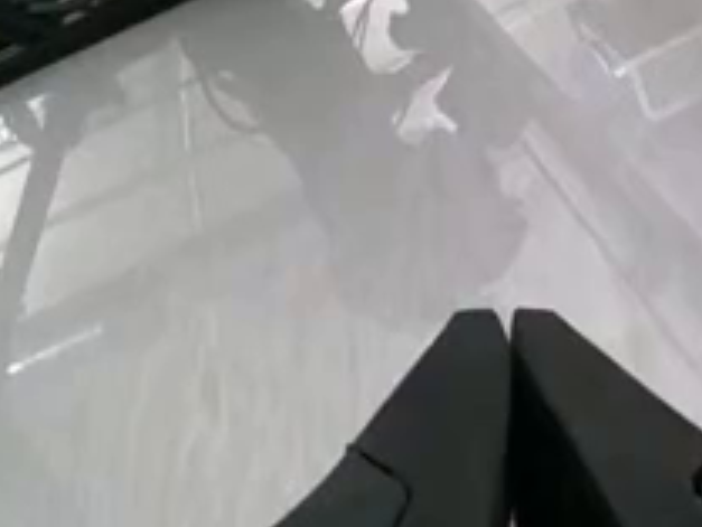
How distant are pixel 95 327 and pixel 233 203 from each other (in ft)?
0.272

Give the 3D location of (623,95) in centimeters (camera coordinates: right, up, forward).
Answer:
(11.0, 6.8, 42.9)

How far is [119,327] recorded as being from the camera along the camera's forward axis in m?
0.452

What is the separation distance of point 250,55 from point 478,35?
157mm

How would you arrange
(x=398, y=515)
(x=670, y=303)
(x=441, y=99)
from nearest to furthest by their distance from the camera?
(x=398, y=515)
(x=670, y=303)
(x=441, y=99)

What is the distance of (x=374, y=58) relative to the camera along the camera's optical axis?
1.801 ft

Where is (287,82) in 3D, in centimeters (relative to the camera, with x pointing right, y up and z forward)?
(-3.3, 9.7, 57.2)

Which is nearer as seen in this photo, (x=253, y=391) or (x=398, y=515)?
(x=398, y=515)

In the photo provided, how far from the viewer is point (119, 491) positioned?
0.372 metres

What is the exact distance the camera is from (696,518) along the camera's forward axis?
0.065 meters

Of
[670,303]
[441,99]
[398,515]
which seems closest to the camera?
[398,515]

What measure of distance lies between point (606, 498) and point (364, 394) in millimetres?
287

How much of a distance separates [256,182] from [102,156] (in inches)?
5.36

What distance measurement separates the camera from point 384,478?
0.232 feet

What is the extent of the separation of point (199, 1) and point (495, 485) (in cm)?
69.9

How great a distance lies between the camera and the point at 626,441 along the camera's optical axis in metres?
0.076

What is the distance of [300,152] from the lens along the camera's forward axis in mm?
504

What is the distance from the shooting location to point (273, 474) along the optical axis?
0.345m

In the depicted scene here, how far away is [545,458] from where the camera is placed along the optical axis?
8.5 cm

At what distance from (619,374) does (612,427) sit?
0.011m

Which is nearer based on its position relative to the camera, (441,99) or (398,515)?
(398,515)

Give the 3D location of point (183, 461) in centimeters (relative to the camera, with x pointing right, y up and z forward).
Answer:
(-5.5, -6.5, 37.0)
